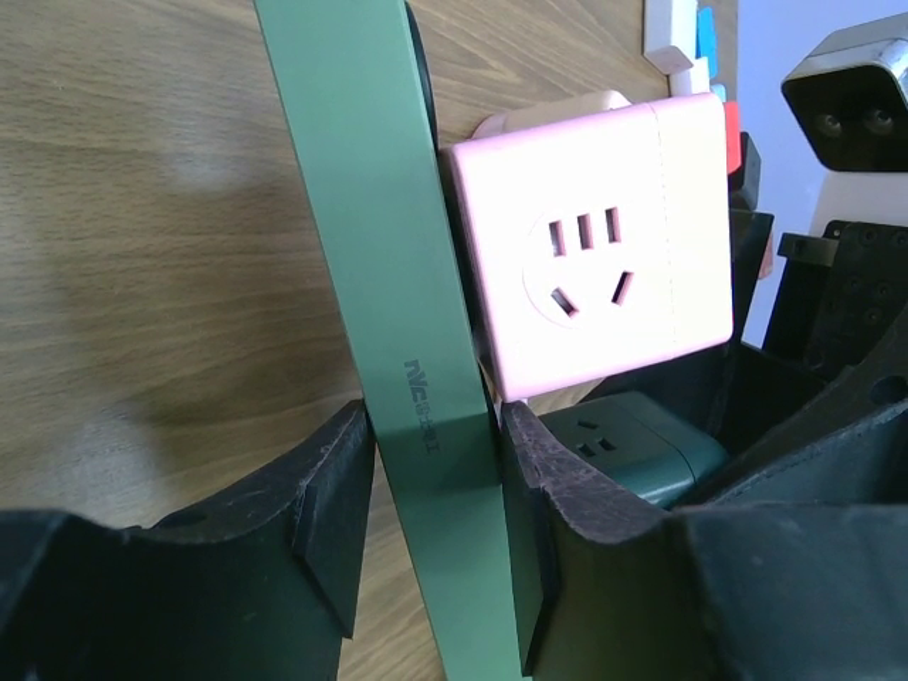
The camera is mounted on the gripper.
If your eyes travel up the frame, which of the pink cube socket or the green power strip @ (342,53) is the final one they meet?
The green power strip.

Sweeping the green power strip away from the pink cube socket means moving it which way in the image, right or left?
Left.

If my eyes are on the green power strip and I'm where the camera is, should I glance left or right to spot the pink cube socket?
Right.

